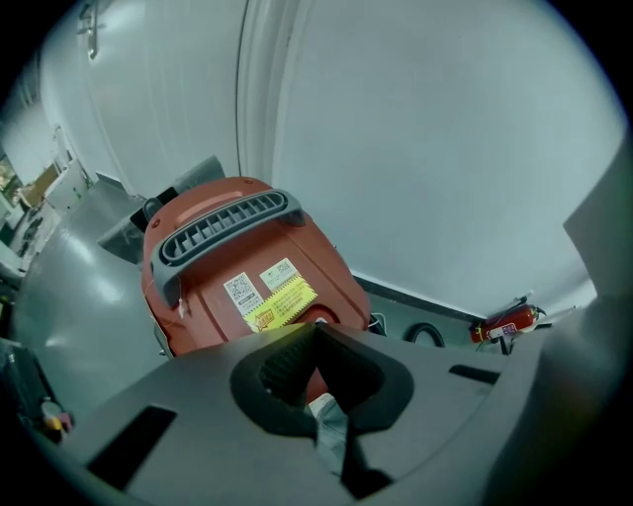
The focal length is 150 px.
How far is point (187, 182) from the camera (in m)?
0.216
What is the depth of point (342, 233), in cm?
42.0
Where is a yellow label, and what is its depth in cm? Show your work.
Position in the image: (295, 294)
Endpoints: (253, 329), (308, 285)
Size in pixels = √((308 - 253)² + (329 - 285)²) = 70 px
Actual size ≈ 6.0 cm
Distance = focal length × actual size / size in pixels = 150 × 6.0 / 70 = 12.9 cm
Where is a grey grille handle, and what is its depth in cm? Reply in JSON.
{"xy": [221, 225], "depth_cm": 10.8}
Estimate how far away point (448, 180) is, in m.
0.216
